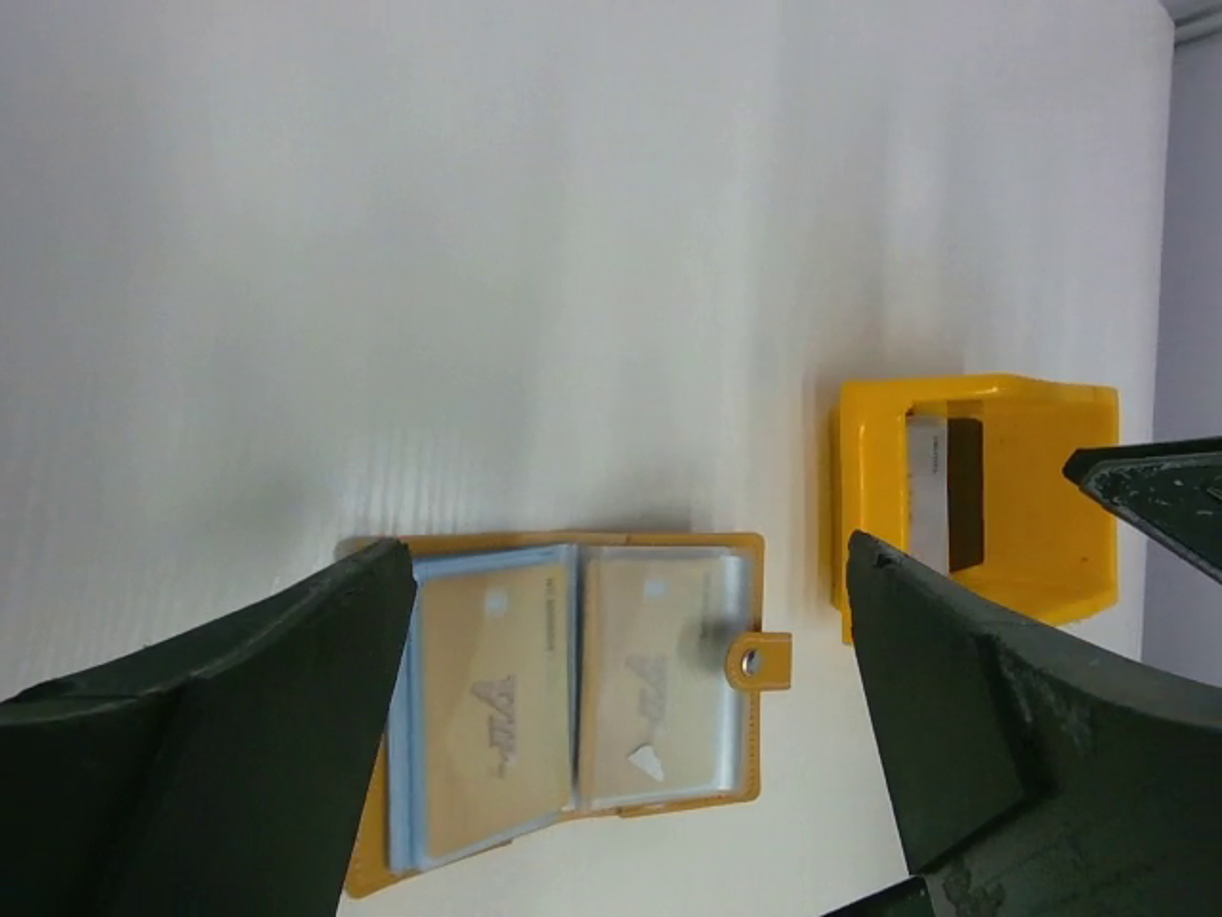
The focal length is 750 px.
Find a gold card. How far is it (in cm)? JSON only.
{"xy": [493, 629], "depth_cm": 23.8}
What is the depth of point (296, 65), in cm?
20.7
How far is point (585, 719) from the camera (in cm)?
25.9
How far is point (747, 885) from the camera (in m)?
0.334
